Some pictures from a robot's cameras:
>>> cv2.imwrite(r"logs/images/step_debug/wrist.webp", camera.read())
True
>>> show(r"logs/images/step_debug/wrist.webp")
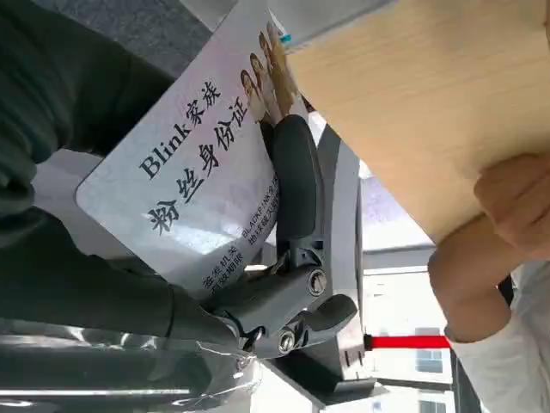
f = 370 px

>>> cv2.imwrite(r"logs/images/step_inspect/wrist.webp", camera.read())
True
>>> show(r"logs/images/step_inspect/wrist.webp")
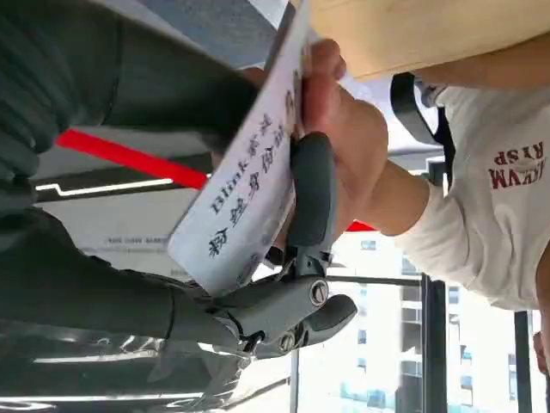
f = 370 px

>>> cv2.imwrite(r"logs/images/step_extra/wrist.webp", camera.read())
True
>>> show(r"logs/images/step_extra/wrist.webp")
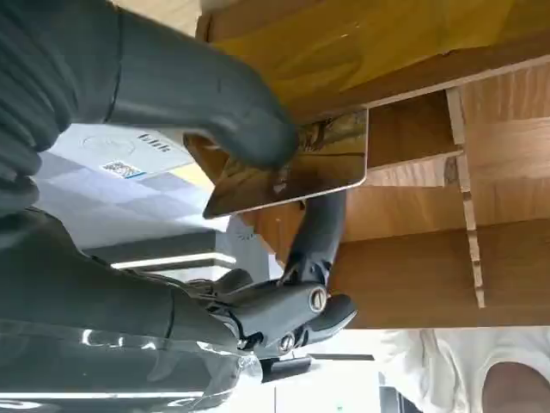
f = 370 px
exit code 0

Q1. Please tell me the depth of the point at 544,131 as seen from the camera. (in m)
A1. 0.155

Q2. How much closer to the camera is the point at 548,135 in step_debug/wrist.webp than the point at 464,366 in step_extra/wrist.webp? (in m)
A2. 0.438

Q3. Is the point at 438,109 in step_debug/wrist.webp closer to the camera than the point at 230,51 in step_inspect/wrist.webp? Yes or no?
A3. yes

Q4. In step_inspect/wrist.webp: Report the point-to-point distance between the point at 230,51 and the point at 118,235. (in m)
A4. 2.800

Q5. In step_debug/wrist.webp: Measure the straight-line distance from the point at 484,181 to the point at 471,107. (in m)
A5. 0.097

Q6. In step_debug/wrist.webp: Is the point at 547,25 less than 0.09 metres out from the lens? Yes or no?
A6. no

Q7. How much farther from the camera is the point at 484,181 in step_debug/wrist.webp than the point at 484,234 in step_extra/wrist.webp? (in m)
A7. 0.088

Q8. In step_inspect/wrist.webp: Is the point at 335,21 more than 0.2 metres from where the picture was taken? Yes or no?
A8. yes

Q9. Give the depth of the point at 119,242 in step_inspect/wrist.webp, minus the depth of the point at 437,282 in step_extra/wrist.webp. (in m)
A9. 3.611

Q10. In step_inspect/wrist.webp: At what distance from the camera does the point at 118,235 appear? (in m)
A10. 3.874

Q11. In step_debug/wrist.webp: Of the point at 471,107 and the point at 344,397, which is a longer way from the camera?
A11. point at 344,397

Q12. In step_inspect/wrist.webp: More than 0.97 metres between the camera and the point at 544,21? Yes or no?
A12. no

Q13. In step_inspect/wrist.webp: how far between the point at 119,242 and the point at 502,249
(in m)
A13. 3.797

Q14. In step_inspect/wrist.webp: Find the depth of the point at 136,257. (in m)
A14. 3.654

